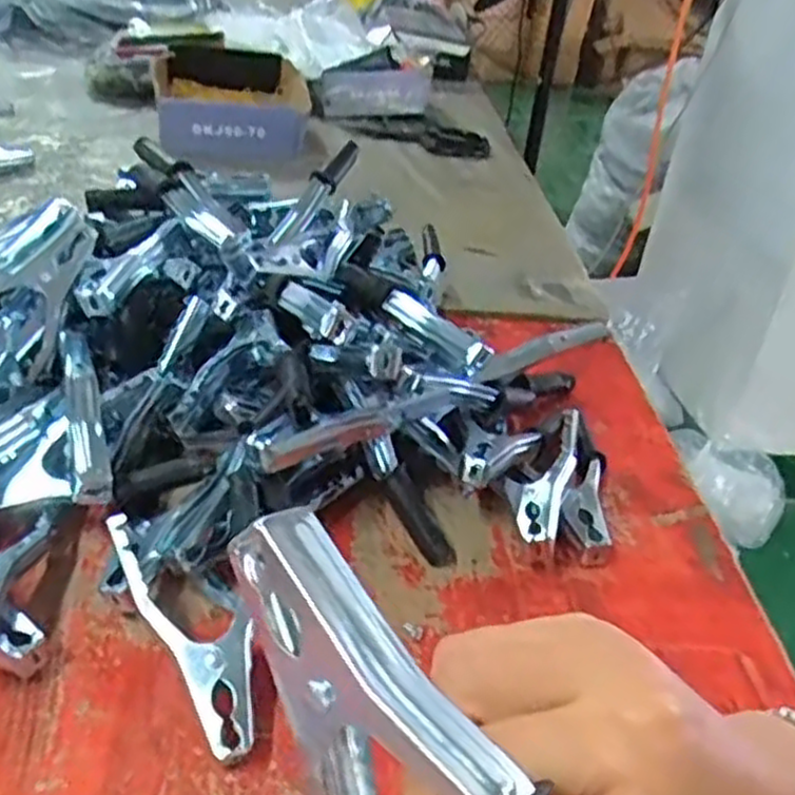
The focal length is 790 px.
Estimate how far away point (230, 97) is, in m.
1.111
